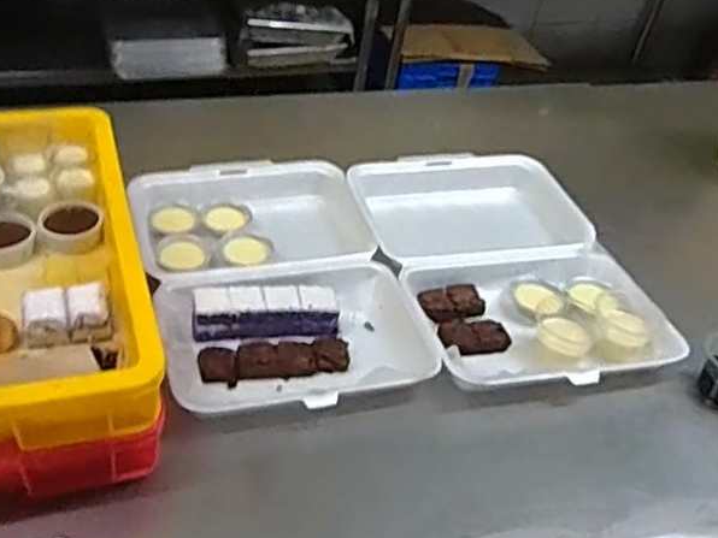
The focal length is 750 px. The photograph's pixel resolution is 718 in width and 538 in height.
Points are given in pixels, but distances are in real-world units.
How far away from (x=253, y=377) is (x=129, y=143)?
0.576 meters

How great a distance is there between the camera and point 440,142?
1330 mm

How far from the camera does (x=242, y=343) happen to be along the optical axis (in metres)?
0.802

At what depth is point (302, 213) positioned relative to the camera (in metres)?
0.996

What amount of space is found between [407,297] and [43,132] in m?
0.473

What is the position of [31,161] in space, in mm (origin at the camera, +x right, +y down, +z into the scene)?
(-376, -122, 810)

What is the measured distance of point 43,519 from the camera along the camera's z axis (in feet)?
2.052

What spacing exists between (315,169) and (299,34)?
126.2 cm

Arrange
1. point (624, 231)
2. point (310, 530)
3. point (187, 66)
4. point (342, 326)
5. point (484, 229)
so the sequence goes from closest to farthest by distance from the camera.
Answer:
point (310, 530), point (342, 326), point (484, 229), point (624, 231), point (187, 66)

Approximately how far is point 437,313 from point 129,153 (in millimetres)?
599

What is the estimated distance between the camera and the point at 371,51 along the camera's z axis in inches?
90.47

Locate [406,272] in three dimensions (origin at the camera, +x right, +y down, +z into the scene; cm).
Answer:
(5.1, 0.3, 91.0)

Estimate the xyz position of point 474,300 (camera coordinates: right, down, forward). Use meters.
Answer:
(0.127, 0.035, 0.902)

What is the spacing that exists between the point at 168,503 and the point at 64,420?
0.457 feet

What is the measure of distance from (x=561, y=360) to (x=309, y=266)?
0.295 meters

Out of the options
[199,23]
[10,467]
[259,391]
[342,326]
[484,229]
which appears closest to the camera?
[10,467]

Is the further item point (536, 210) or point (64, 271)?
point (536, 210)

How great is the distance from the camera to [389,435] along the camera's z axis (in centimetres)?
77.5

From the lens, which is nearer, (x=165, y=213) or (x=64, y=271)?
(x=64, y=271)

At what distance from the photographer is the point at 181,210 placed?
3.073ft

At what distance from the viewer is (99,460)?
2.041 ft

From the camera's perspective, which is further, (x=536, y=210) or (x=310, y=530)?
(x=536, y=210)

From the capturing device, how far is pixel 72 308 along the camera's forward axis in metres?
0.666
